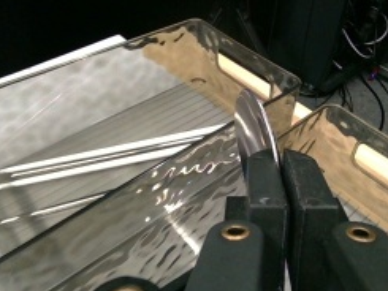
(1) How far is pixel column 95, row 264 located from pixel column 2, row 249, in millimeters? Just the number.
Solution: 129
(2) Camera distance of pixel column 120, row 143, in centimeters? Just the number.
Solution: 35.2
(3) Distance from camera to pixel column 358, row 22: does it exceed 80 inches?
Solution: no
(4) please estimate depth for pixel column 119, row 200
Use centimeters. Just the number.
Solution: 22.0
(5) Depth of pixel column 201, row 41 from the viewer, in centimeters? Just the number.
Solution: 38.5
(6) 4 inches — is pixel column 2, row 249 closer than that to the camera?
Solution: no
